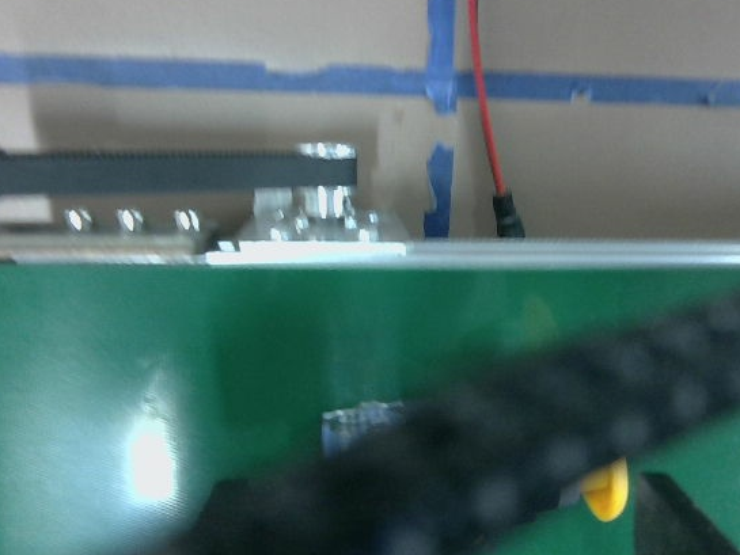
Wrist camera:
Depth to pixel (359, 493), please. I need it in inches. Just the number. 5.3
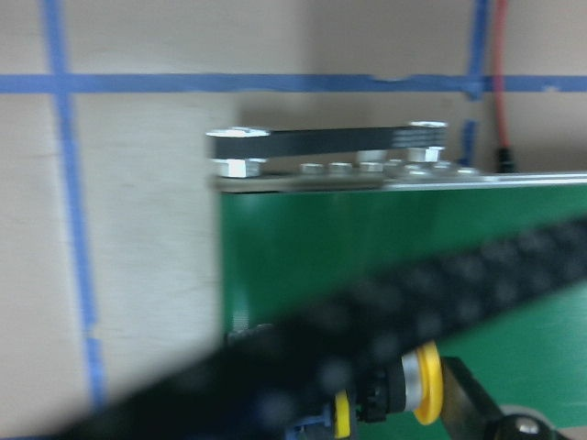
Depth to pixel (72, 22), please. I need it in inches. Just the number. 8.9
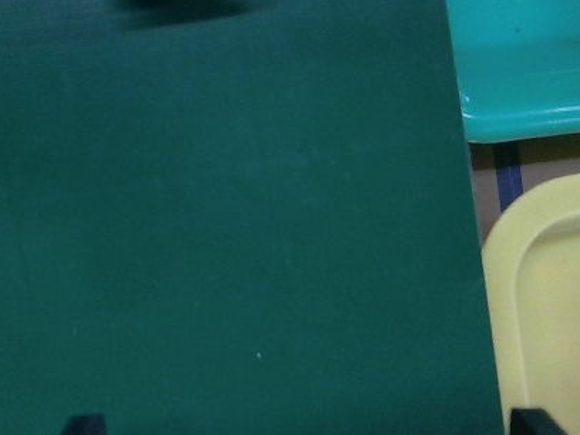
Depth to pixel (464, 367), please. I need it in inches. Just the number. 7.2
